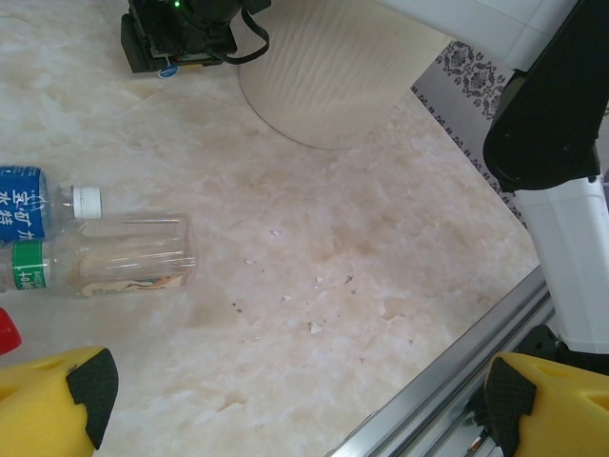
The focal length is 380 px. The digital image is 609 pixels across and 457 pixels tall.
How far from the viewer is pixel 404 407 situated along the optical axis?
1.260 ft

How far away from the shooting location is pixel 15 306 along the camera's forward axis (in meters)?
0.30

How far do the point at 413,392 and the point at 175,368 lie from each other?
24.7 centimetres

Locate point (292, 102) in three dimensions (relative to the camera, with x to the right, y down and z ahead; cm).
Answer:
(-0.7, -15.9, 46.1)

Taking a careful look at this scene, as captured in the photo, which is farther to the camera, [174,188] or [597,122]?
[174,188]

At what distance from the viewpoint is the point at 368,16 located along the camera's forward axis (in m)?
0.35

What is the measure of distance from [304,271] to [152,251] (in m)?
0.16

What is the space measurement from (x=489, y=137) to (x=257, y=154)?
29.1cm

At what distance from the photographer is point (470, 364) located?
0.45m

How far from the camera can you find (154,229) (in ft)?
1.22

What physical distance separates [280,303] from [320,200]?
0.15 meters

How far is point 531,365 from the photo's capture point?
82mm

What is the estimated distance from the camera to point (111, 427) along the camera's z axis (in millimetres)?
282

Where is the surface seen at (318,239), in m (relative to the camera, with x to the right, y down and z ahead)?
(0.024, 0.009, 0.451)

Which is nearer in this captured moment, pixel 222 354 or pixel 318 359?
pixel 222 354

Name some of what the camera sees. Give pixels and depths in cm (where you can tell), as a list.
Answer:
- blue-labelled bottle (24,214): 28.3 cm
- red cap (5,331)
- green-labelled bottle (124,257): 34.2 cm

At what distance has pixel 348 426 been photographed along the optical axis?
353mm

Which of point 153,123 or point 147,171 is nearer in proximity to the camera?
point 147,171
